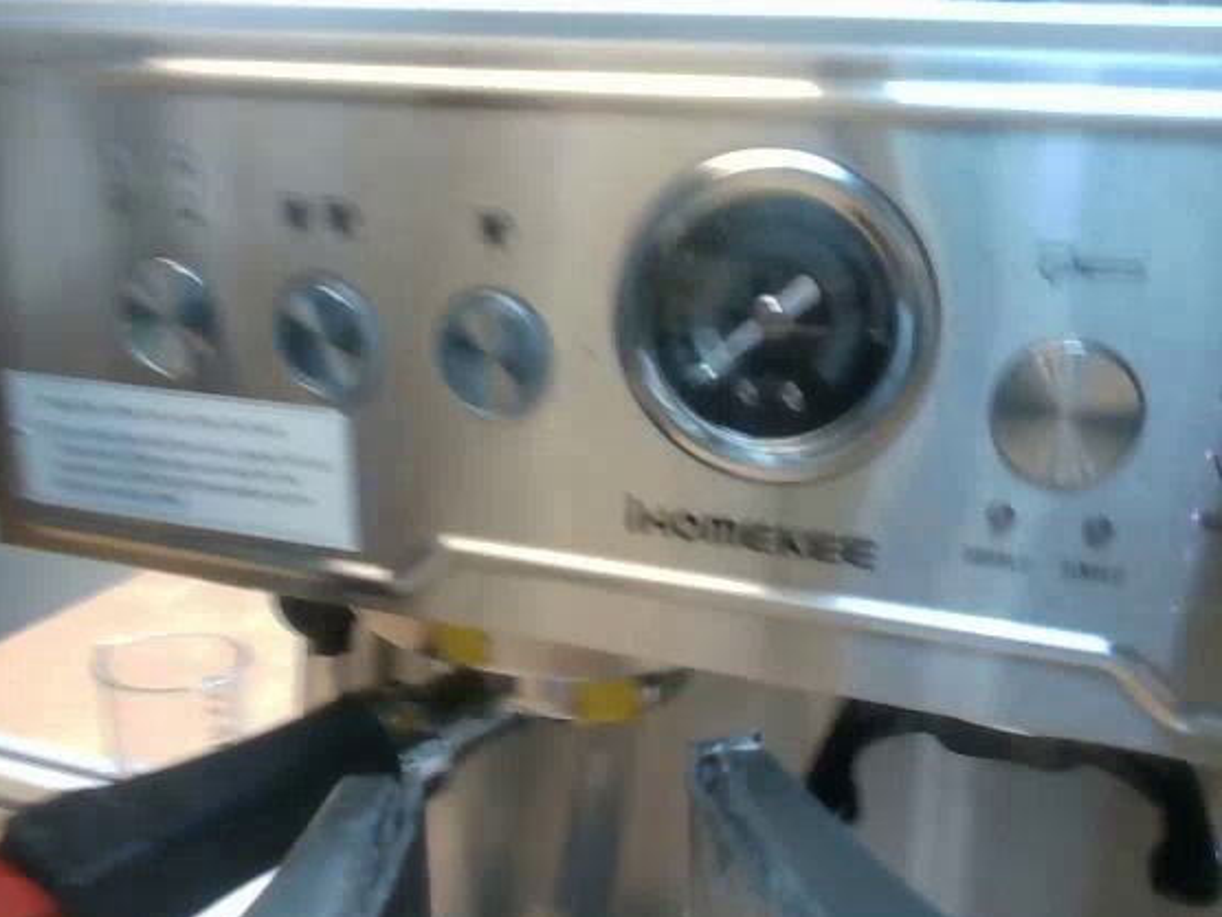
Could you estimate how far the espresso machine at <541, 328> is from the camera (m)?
0.209 m
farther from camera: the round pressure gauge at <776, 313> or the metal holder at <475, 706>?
the metal holder
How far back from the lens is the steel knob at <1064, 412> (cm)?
18.1 cm
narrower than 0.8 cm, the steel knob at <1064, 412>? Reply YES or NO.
NO
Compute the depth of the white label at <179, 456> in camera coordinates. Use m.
0.243 m
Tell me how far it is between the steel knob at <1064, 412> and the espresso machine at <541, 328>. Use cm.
7.7 cm
